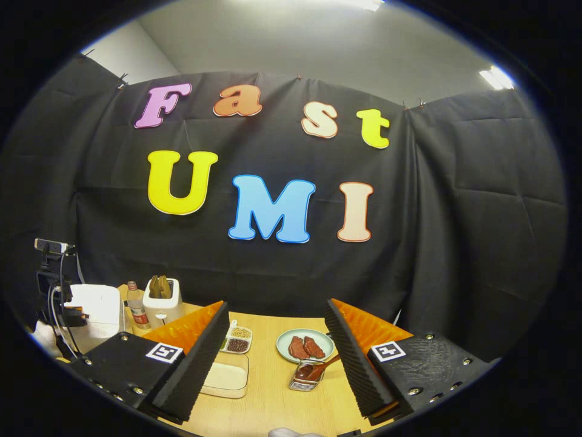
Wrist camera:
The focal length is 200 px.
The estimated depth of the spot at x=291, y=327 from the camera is 63.6 centimeters.
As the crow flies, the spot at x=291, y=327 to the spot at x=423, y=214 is 82.8 centimeters.
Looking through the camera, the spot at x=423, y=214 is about 79.7 centimeters away.
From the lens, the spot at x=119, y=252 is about 65.3 centimeters away.
